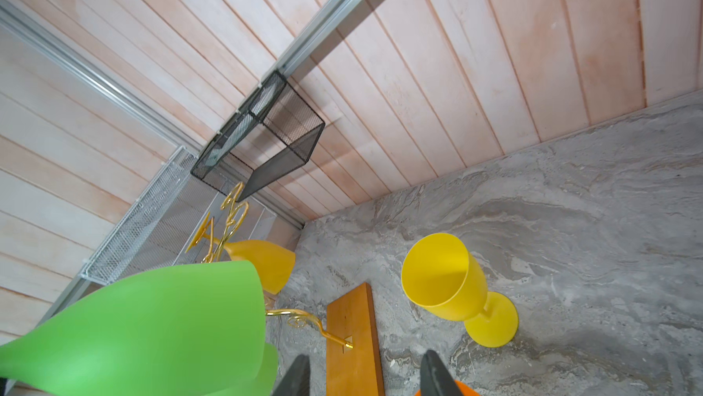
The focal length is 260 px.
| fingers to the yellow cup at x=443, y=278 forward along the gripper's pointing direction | 21.8 cm |
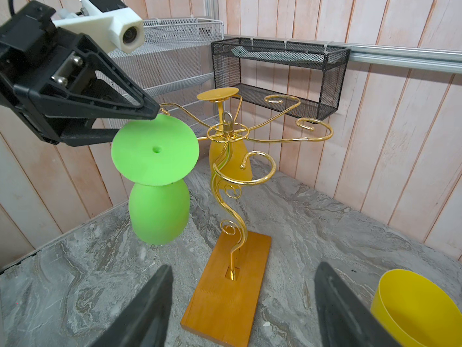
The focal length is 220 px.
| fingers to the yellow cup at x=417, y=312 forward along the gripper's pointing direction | 11.2 cm |
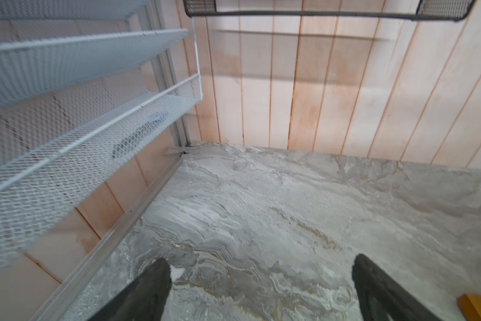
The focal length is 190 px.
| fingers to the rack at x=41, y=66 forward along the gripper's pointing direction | 10.1 cm |
